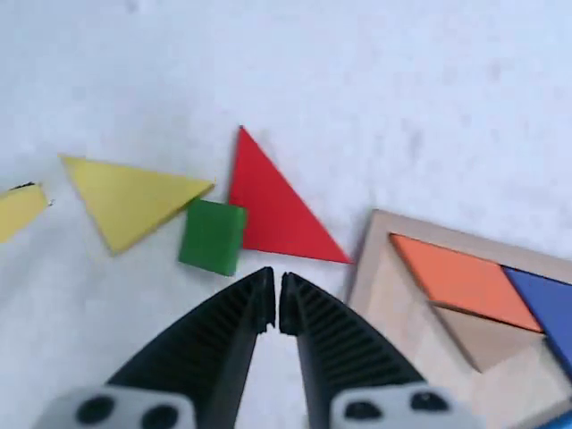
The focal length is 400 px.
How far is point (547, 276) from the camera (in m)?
0.195
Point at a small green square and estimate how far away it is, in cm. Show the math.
Position in the image: (211, 245)
Edges: (206, 269), (218, 204)
Span in the image = sqrt((218 - 206)^2 + (269 - 204)^2) = 66 px
Physical span ≈ 3.6 cm
Distance = focal length * physical span / span in the image = 400 * 3.6 / 66 = 21.8 cm
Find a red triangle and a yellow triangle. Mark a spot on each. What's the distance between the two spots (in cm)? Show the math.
Red triangle: pixel (282, 227), depth ≈ 22.2 cm
Yellow triangle: pixel (130, 200), depth ≈ 23.8 cm
Gap in the image plane ≈ 9.0 cm
Depth gap = 23.8 - 22.2 = 1.6 cm
Total distance = sqrt(gap in the image plane^2 + depth gap^2) = sqrt(9.0^2 + 1.6^2) = 9.1 cm
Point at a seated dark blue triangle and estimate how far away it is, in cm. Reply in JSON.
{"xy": [547, 297], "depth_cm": 19.1}
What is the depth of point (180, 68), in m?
0.255
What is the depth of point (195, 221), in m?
0.227
